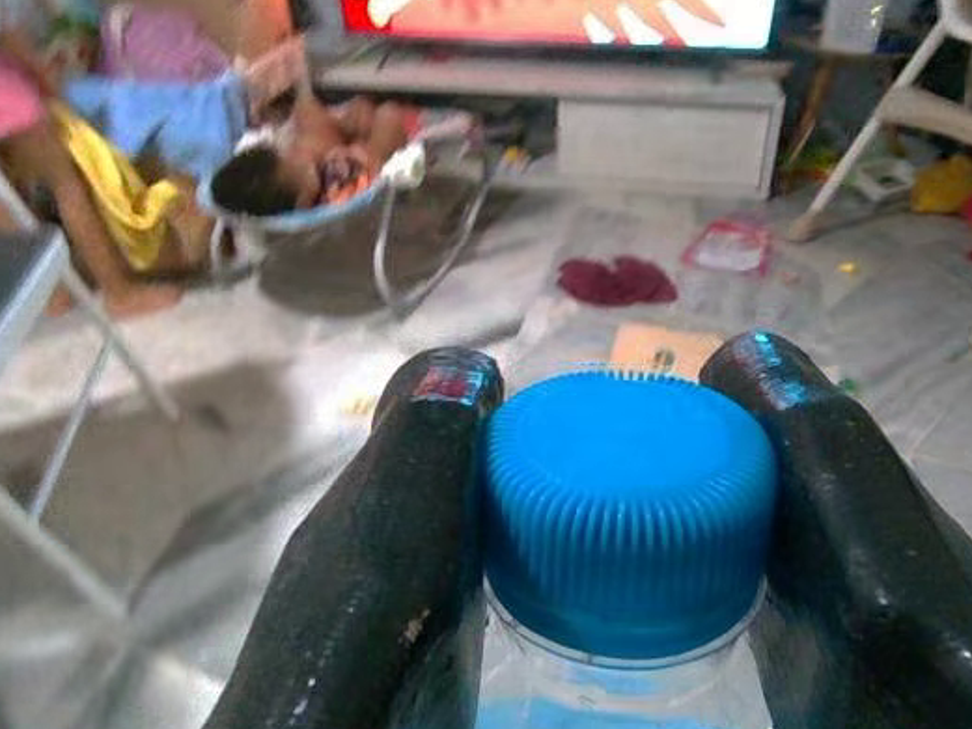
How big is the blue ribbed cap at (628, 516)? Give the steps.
Real size ≈ 2.6 cm
Opposite edges: (485, 502), (767, 531)
Size in pixels = √((767 − 485)² + (531 − 502)²) = 283 px
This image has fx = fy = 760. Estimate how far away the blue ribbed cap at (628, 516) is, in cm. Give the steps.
Distance = focal length × real size / size in pixels = 760 × 2.6 / 283 = 7.0 cm
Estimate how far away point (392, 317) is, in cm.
152.3
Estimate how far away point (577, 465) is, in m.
0.069
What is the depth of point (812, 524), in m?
0.066
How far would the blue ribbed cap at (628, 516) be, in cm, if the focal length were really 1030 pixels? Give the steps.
Distance = focal length × real size / size in pixels = 1030 × 2.6 / 283 = 9.5 cm
